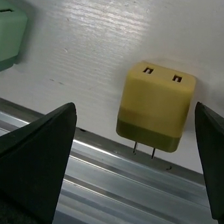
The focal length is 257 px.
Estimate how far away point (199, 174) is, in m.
0.190
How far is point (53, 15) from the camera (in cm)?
17.3
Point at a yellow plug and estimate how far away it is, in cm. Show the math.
Position in the image: (157, 98)
Endpoints: (143, 144), (165, 67)
Size in the image = √((165 − 143)² + (144 − 67)²) = 80 px
Physical size ≈ 4.9 cm
Distance = focal length × physical size / size in the image = 257 × 4.9 / 80 = 15.7 cm
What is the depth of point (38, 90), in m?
0.200
